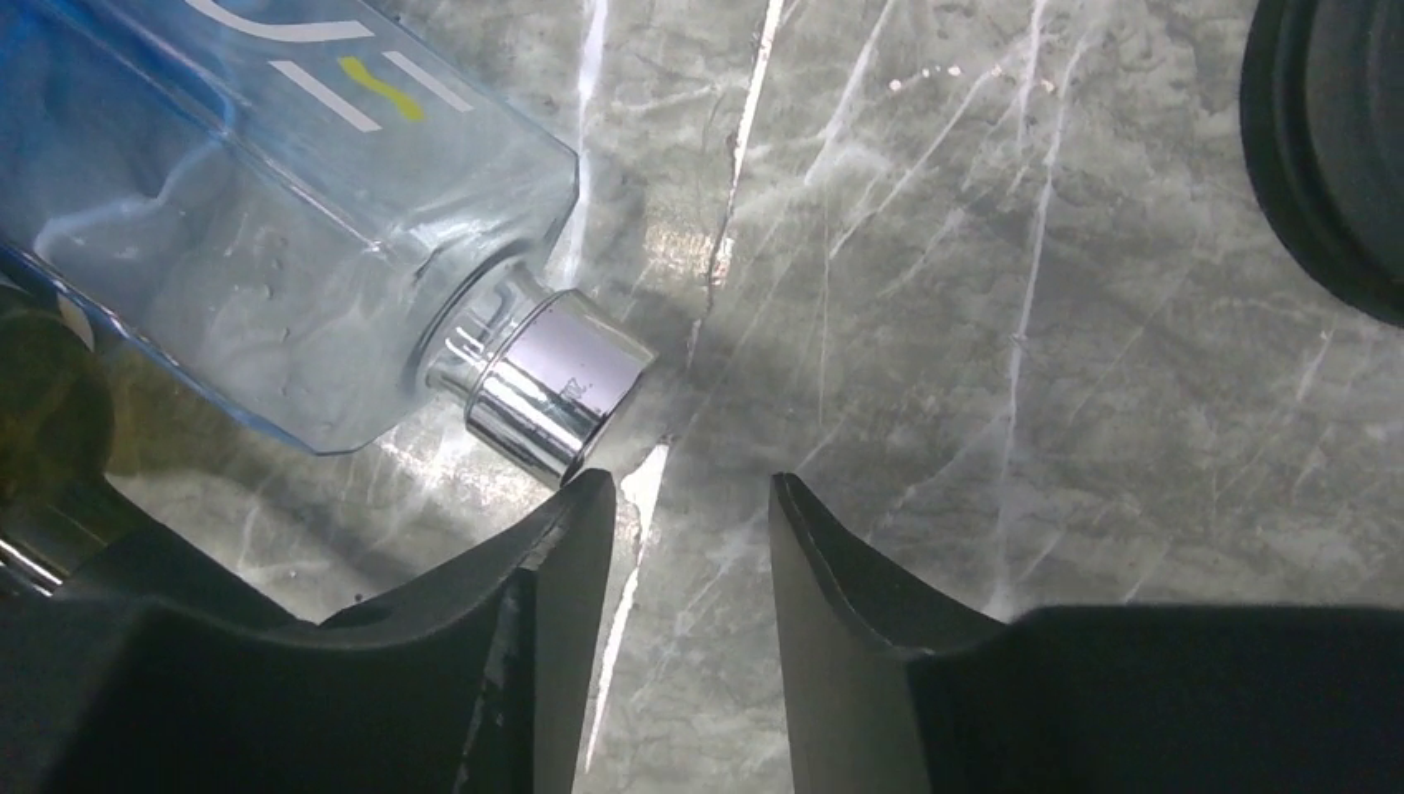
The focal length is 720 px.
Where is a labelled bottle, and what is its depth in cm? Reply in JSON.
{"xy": [280, 197], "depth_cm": 10.9}
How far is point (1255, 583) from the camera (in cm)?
17.1
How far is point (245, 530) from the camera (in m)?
0.202
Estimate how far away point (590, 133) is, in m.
0.172
